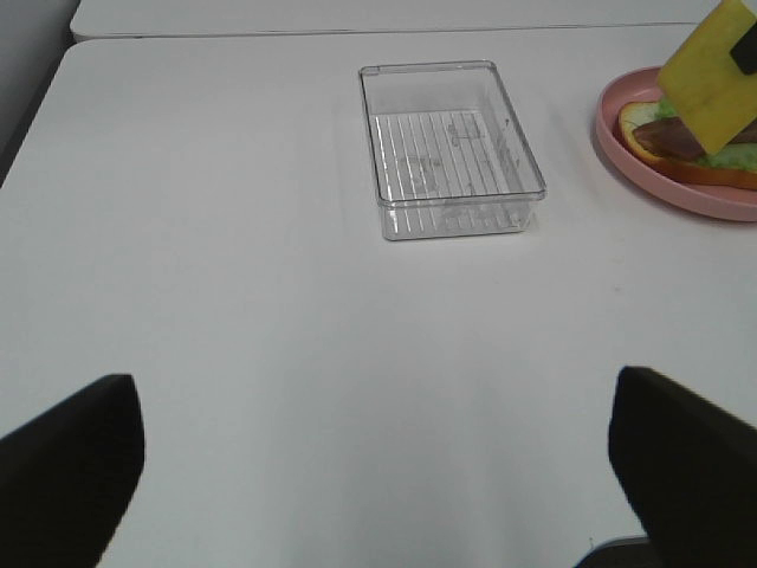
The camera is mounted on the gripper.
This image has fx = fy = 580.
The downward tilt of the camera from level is 52°.
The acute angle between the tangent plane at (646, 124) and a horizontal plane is 12°.
